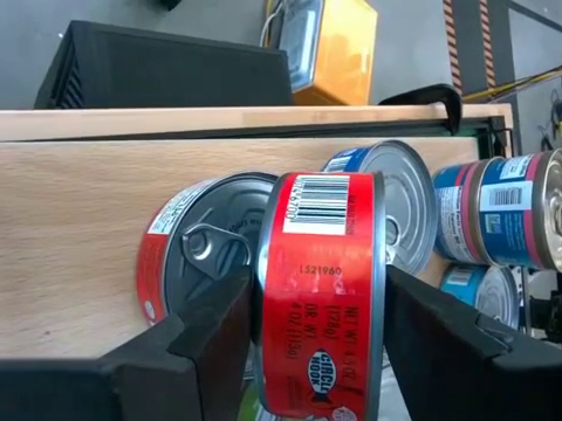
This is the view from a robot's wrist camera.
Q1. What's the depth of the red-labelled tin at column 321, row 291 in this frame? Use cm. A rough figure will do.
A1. 9 cm

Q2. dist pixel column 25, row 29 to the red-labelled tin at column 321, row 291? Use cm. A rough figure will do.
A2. 118 cm

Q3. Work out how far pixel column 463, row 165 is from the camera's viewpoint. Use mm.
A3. 299 mm

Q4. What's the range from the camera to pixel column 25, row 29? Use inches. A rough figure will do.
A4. 38 in

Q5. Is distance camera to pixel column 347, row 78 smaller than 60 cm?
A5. No

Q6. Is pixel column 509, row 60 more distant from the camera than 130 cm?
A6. Yes

